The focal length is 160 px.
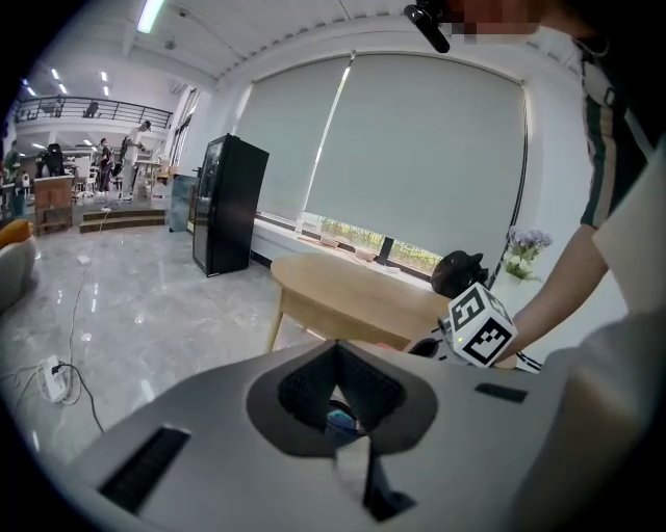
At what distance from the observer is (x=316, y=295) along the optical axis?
0.43 meters

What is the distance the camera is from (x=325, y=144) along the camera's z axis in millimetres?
1302

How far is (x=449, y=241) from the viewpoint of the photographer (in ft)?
3.39

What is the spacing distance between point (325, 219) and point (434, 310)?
129.4 cm

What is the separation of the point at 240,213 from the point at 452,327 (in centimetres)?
141.5

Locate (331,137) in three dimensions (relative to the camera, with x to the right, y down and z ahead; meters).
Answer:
(-0.011, -1.201, 1.263)

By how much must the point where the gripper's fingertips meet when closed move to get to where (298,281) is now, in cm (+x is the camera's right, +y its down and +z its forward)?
(-11.6, 0.3, 37.3)

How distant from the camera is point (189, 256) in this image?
128.0 centimetres

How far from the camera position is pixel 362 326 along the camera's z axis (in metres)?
0.41

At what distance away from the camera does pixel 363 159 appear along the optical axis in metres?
1.19

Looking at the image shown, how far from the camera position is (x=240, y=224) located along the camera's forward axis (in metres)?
1.18

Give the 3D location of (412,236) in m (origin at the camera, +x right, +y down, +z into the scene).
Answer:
(0.627, -0.210, 1.143)

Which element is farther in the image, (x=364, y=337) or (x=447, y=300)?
(x=447, y=300)

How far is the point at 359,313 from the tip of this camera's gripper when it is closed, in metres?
0.31

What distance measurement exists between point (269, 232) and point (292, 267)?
1065mm

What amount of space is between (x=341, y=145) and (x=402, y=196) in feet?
2.40

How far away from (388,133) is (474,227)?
3.360 ft

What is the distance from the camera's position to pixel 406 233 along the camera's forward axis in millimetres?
1160

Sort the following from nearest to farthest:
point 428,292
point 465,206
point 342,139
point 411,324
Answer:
point 411,324 < point 428,292 < point 465,206 < point 342,139

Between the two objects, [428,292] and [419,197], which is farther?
[419,197]

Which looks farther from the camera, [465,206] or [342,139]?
[342,139]

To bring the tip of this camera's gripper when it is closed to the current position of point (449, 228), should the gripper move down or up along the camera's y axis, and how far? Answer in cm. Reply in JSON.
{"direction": "up", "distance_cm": 32.1}

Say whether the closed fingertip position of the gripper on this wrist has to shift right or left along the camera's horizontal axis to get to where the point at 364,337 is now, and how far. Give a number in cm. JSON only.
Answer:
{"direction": "right", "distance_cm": 8.3}

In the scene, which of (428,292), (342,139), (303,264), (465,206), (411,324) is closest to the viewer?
(411,324)

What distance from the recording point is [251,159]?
1012mm

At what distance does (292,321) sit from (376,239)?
981mm

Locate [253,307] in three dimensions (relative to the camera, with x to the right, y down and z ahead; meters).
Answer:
(-0.521, 0.291, 0.951)
